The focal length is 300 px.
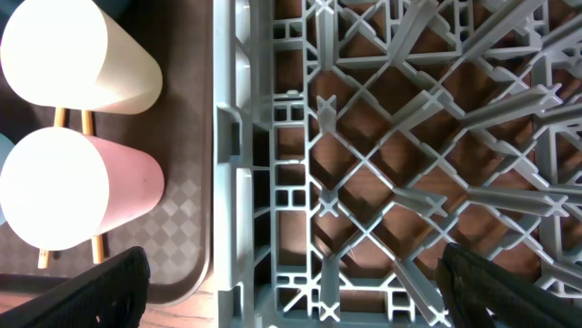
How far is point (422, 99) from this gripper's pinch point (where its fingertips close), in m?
0.112

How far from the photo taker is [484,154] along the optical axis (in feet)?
0.746

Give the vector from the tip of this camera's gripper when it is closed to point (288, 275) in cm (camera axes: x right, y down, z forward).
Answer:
(0.0, 5.2, 13.2)

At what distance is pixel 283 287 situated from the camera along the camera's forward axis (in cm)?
23.4

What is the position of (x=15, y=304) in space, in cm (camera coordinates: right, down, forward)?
(-25.7, 13.4, 27.7)

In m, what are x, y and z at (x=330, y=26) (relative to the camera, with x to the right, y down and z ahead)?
(0.024, -0.077, 0.168)

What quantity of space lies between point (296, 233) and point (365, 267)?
0.060 meters

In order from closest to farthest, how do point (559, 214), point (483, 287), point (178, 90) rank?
point (483, 287) < point (559, 214) < point (178, 90)

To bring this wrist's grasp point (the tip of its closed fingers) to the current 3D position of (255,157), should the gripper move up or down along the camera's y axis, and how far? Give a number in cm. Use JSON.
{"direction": "up", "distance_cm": 3.9}

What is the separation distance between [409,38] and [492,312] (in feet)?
0.539

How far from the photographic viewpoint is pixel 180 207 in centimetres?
25.7

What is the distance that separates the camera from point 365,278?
0.770 feet

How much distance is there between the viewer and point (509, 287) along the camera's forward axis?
0.066 m

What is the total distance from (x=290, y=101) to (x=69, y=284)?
0.188 metres

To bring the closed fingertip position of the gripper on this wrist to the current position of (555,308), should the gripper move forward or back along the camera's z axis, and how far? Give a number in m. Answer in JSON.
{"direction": "back", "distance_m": 0.036}

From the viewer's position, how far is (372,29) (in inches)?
8.67

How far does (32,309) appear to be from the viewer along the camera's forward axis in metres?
0.061

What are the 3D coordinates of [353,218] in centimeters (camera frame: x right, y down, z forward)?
(4.8, 4.1, 21.8)

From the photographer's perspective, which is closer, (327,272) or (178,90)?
(327,272)

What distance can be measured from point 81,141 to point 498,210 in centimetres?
28.9

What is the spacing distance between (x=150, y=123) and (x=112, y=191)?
0.326 feet

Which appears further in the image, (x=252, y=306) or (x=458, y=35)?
(x=458, y=35)

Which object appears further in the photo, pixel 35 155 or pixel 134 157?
pixel 134 157

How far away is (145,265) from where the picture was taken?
100 millimetres

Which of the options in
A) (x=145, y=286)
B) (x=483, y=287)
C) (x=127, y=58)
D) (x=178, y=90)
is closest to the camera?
(x=483, y=287)

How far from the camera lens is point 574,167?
0.708 ft

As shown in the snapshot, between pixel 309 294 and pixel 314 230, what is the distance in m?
0.049
